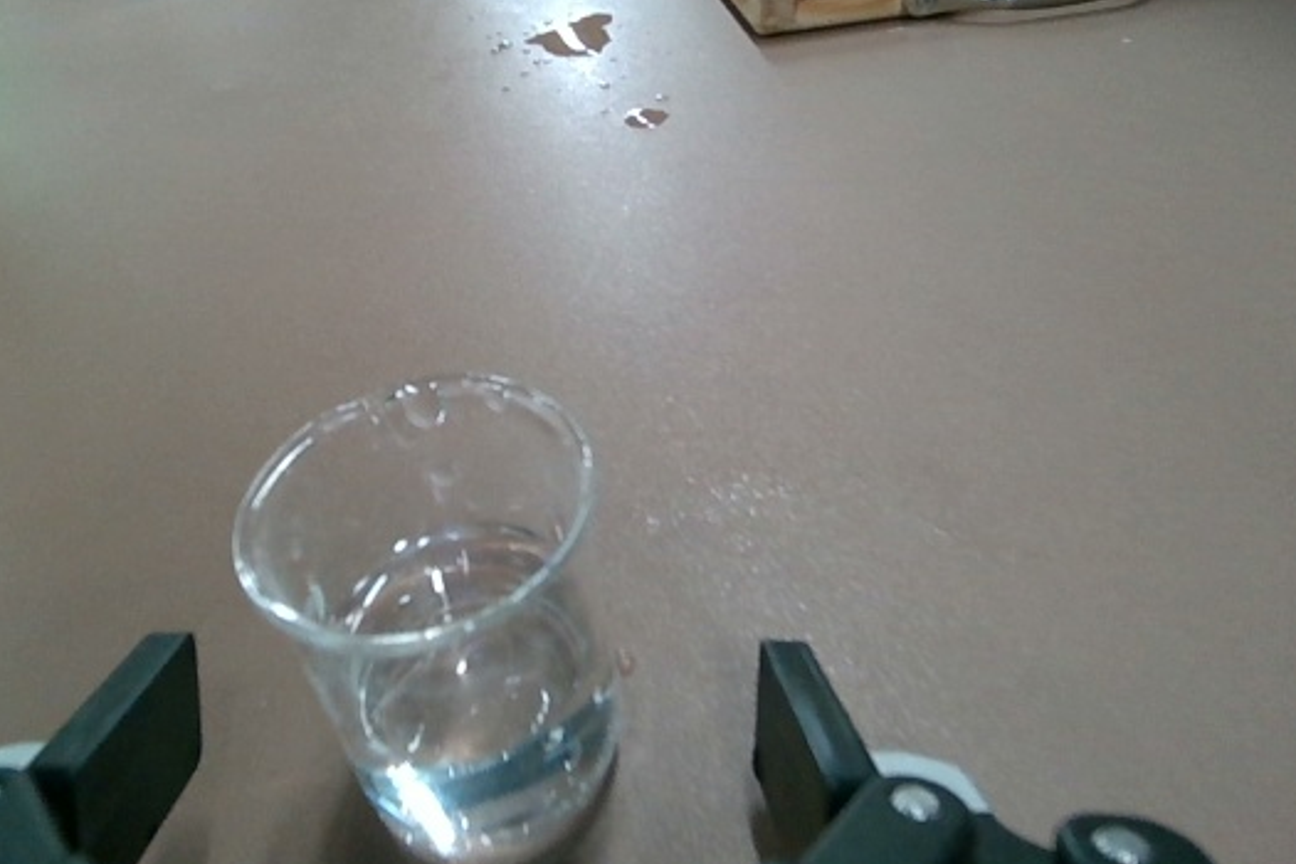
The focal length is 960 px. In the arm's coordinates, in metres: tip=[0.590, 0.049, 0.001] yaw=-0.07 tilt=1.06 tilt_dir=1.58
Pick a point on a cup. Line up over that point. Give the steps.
Cup: at (408, 531)
Going straight down, the gripper lands at: (486, 660)
Error right in the picture ≈ -0.012 m
Error up in the picture ≈ 0.017 m
Picture right, in the arm's axes = (cos(yaw), sin(yaw)) = (cos(-0.07), sin(-0.07)) = (0.998, -0.070)
Picture up, in the arm's axes = (-sin(yaw), cos(yaw)) = (0.070, 0.998)
Move = error right · picture right + error up · picture up = -0.012 · (0.998, -0.070) + 0.017 · (0.070, 0.998) = (-0.011, 0.018) m
New position = tip + move = (0.590, 0.049) + (-0.011, 0.018) = (0.579, 0.067) m
Length of the move = √((-0.011)² + 0.018²) = 0.021 m
Already lined up (within 0.02 m)? 0.021 ≥ 0.02, so no
